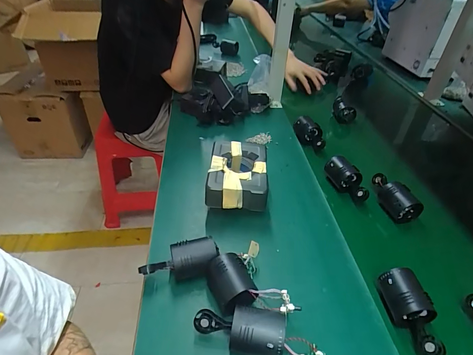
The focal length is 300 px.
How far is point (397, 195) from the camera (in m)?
0.60
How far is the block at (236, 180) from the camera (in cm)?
59.1
